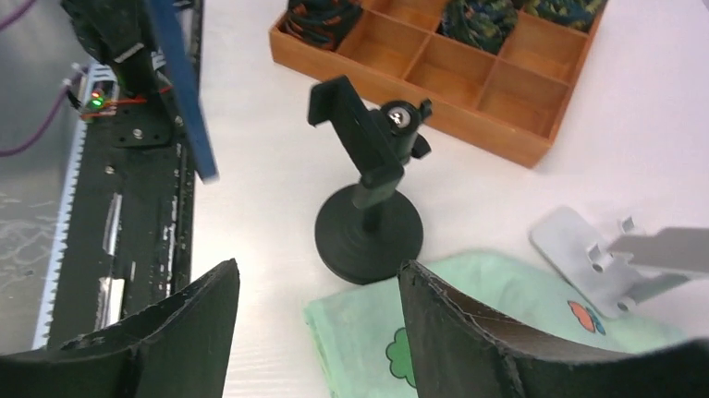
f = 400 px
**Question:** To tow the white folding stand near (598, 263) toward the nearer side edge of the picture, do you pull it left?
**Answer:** no

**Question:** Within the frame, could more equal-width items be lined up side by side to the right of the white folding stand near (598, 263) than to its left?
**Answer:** no

